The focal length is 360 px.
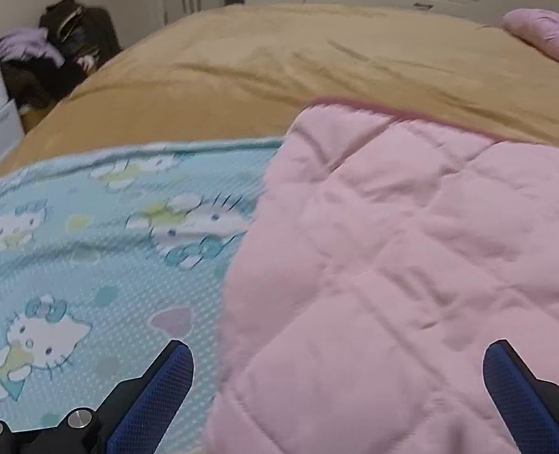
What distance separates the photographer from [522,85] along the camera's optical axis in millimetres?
632

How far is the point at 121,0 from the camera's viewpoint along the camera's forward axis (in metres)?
2.153

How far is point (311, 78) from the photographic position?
575mm

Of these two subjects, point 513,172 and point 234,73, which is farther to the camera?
point 234,73

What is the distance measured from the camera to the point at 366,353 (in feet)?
0.461

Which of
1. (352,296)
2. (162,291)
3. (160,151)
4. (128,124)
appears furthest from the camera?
(128,124)

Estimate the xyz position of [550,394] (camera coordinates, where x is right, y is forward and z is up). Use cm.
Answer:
(6.6, 6.2, -4.2)

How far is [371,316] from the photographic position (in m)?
0.152

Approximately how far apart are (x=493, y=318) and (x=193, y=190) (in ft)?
0.989

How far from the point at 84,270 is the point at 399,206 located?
10.90 inches

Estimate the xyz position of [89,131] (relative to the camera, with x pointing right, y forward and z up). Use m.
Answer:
(-0.305, 0.493, 0.152)

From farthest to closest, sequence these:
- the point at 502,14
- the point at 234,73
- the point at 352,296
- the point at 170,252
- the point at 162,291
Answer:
1. the point at 502,14
2. the point at 234,73
3. the point at 170,252
4. the point at 162,291
5. the point at 352,296

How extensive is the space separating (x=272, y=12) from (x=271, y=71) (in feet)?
2.355

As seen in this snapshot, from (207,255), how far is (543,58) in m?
1.305

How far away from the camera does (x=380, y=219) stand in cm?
20.0

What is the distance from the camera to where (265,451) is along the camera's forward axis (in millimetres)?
128

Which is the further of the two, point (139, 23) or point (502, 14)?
point (139, 23)

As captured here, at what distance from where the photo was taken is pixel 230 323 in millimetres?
157

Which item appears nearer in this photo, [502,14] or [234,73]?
[234,73]

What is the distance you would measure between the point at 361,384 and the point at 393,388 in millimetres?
14

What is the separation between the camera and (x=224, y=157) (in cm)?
40.3

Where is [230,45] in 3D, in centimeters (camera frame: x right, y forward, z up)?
(-13.3, 79.0, 44.2)

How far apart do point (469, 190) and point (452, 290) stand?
0.081m
